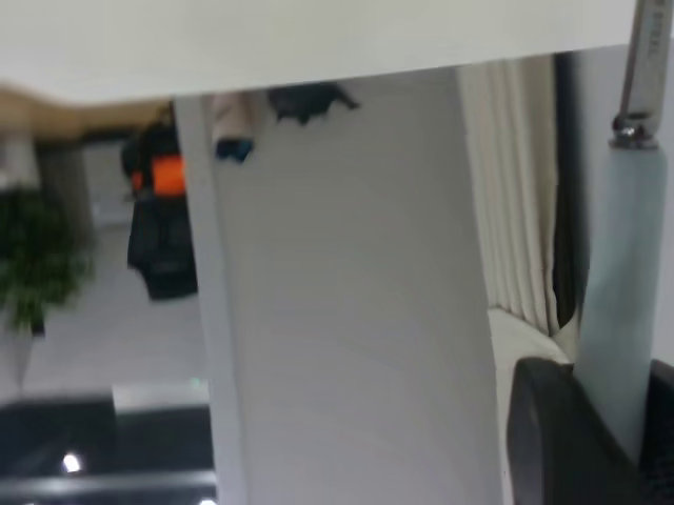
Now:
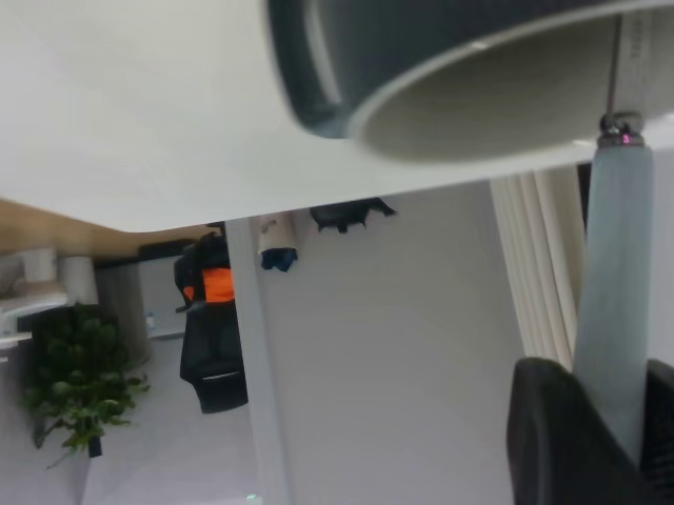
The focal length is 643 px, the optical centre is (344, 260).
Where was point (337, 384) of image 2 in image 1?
[289, 281]
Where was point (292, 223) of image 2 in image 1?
[249, 111]
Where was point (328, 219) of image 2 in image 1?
[287, 109]
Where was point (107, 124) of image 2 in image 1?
out of view
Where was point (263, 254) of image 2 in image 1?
[217, 142]
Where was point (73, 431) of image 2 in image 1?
[15, 310]
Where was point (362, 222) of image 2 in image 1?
[324, 114]
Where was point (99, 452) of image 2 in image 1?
[42, 333]
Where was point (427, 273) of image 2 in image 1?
[387, 173]
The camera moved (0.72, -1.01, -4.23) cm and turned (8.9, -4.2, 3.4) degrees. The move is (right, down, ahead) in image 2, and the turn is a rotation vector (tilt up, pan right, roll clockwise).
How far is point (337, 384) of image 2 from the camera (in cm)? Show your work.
Match in image 1: (289, 281)
Lens distortion: small
Without the rotation = (289, 281) rotated by (-8.9, 4.2, -3.4) degrees = (340, 384)
Parallax in x = 340 − 337 = 3 px, too small to triangulate
Estimated depth ≈ 158.2 cm
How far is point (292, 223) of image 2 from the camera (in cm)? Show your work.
Match in image 1: (249, 111)
Lens distortion: small
Without the rotation = (249, 111) rotated by (-8.9, 4.2, -3.4) degrees = (293, 218)
Parallax in y = 218 − 223 = -5 px, too small to triangulate
Estimated depth ≈ 159.6 cm
